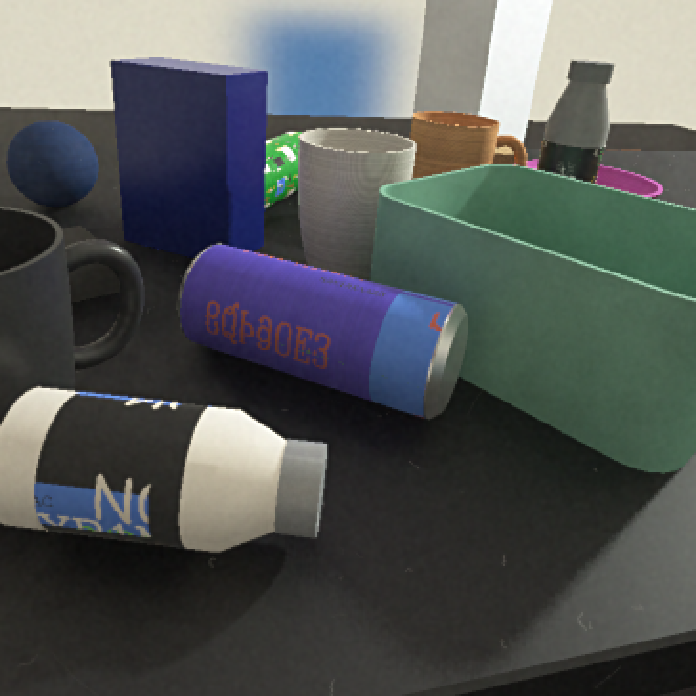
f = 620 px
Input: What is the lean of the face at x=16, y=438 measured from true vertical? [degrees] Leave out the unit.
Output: 53
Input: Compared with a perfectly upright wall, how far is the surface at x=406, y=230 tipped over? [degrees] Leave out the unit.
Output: 0
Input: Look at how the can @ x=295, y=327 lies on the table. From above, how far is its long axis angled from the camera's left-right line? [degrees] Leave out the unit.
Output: 24
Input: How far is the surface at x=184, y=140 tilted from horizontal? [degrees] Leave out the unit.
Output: 90
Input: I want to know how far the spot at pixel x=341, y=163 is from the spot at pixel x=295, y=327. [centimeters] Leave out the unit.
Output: 12.6
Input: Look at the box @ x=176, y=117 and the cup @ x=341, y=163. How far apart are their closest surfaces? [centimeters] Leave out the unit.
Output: 3.5
